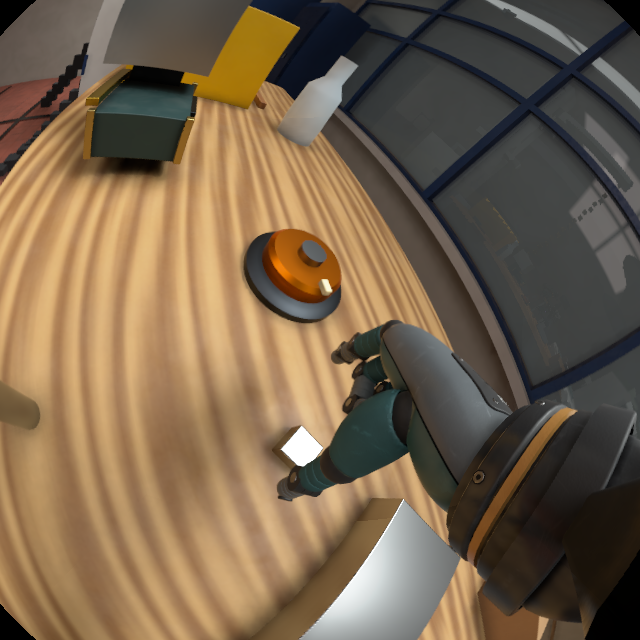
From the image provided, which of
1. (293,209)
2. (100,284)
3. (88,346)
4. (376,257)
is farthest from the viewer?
(376,257)

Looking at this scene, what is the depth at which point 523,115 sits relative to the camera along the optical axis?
934mm

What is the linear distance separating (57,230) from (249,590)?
0.431 metres

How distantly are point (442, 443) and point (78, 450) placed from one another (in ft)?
0.825

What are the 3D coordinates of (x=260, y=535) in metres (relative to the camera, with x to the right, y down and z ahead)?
(-0.055, 0.198, 0.175)

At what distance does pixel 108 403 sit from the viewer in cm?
16.0

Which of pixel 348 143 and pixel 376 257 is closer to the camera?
pixel 376 257

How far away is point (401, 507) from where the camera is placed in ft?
0.698

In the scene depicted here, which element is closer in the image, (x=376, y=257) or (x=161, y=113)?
(x=161, y=113)

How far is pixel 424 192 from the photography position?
1647 millimetres

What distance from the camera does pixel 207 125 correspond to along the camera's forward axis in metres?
0.441

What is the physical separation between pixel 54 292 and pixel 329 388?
1.086ft

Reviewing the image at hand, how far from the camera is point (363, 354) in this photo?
17.0cm

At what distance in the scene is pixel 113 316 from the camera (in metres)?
0.194

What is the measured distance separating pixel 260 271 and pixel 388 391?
0.801ft

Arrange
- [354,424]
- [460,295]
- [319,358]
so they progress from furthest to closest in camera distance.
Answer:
[460,295] > [319,358] > [354,424]

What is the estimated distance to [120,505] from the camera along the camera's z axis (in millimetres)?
124

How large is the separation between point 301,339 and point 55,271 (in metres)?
0.305

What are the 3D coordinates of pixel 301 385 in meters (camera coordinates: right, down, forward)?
(-0.021, 0.074, 0.283)

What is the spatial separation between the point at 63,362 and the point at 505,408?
0.997 ft

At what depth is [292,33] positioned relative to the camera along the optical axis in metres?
0.394

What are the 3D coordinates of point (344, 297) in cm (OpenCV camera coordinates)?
(3.8, -3.5, 39.9)
